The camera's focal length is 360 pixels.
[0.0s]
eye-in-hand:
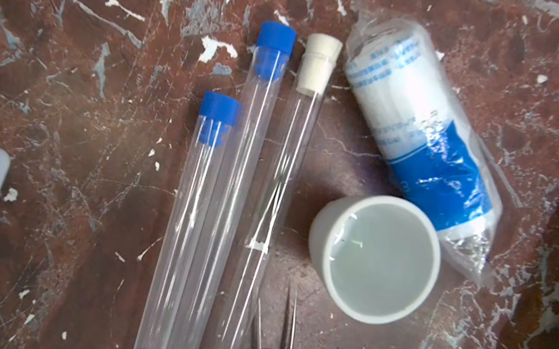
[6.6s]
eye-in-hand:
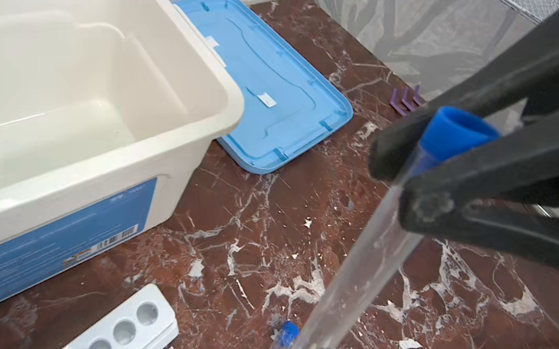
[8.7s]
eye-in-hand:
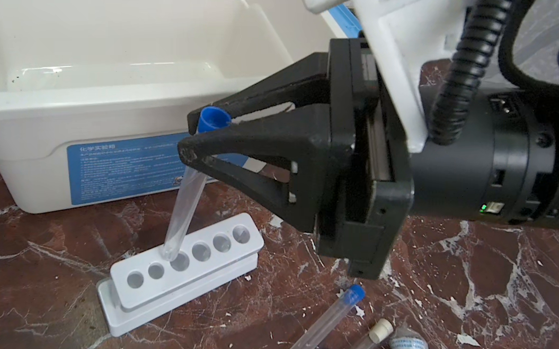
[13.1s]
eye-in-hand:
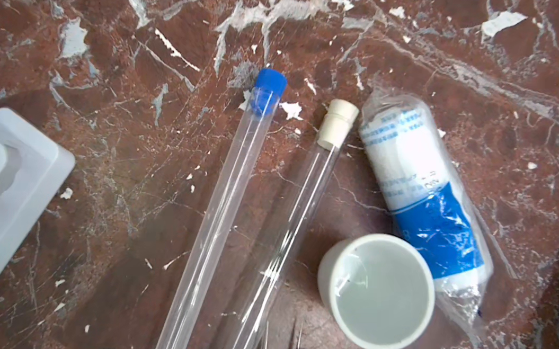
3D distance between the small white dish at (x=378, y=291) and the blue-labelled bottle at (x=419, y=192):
1.9 in
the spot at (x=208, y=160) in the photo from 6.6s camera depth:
17.8 in
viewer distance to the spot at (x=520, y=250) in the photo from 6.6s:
4.5 in
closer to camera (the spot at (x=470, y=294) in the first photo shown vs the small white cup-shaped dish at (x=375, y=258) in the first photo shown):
the small white cup-shaped dish at (x=375, y=258) in the first photo shown
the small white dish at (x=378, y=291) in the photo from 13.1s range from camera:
7.1 in
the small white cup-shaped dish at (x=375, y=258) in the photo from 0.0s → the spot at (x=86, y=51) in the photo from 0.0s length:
5.9 in
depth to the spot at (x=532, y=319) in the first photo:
8.4 in
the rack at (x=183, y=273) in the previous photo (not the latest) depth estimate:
11.6 in
